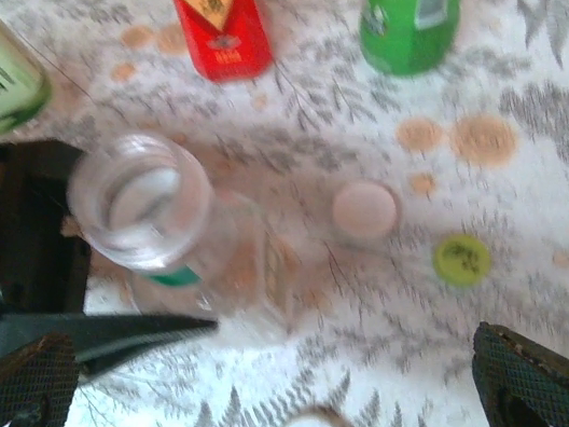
**Compute the depth of the round white cap seen at x=365, y=211 in camera coordinates. Measure in cm. Roughly is fine.**
27 cm

**How far from the camera would you say the red bottle seen at x=211, y=7 is, in cm? Roughly is fine.**
26 cm

**The red bottle seen at x=211, y=7 is how far from the round white cap seen at x=365, y=211, in cm? Roughly is fine.**
16 cm

